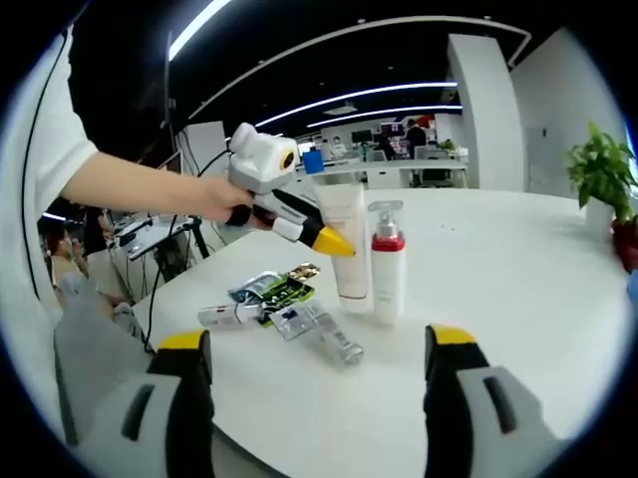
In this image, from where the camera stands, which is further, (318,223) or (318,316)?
(318,316)

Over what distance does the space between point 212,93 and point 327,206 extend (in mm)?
4200

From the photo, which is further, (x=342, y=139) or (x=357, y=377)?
(x=342, y=139)

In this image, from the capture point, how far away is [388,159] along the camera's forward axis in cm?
378.2

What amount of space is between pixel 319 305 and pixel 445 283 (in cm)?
22.0

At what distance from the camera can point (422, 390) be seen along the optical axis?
0.512 feet

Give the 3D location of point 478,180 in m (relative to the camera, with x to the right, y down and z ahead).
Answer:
(1.963, -0.697, 1.925)

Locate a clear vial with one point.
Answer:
[335, 339]

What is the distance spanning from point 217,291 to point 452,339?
1.519 feet

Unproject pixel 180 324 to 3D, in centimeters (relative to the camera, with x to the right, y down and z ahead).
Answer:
(-26.9, 17.1, 32.5)

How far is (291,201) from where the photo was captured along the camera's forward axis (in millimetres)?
270

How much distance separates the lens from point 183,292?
0.442 meters

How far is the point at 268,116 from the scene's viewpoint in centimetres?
472.4

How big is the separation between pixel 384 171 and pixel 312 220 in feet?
7.377

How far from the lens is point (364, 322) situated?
280mm

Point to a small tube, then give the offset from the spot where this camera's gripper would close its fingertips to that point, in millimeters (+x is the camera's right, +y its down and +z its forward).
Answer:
[227,316], offset (-159, 74, 179)

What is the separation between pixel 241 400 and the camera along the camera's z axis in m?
0.179

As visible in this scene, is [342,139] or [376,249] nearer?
[376,249]

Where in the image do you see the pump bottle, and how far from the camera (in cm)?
[385,261], 22.3 cm

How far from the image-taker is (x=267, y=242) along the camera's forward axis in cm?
65.9
